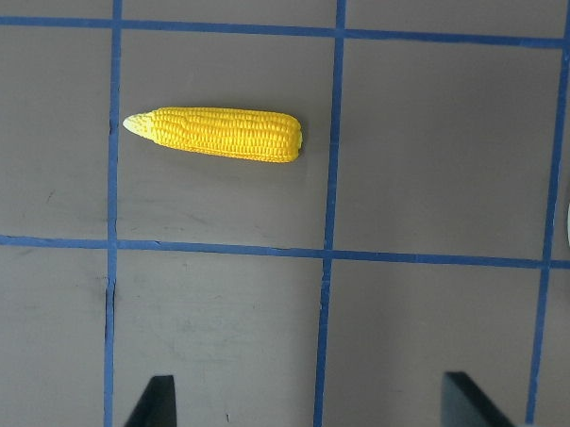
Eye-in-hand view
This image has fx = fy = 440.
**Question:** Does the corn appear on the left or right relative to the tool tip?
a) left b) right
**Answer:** a)

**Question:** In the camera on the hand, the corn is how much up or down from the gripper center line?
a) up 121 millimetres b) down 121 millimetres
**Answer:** a)

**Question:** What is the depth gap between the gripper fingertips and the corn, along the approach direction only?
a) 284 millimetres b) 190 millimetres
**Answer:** a)

